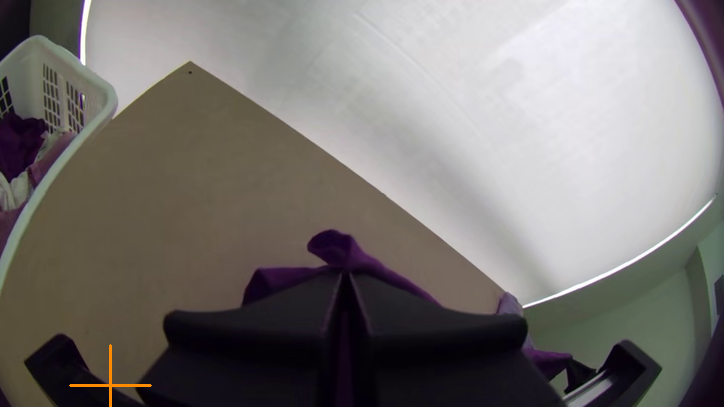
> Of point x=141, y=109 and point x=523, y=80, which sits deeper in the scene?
Point x=523, y=80.
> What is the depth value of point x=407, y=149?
0.447 m.
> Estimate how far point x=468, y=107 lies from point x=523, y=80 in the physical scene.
0.109 m.
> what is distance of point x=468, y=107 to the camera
0.361 m.
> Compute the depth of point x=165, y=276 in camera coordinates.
0.212 m.
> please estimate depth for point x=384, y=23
0.288 m.
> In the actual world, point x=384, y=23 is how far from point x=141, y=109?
0.352 m.
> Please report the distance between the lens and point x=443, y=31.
0.278 m.
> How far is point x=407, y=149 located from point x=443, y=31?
0.220 m.
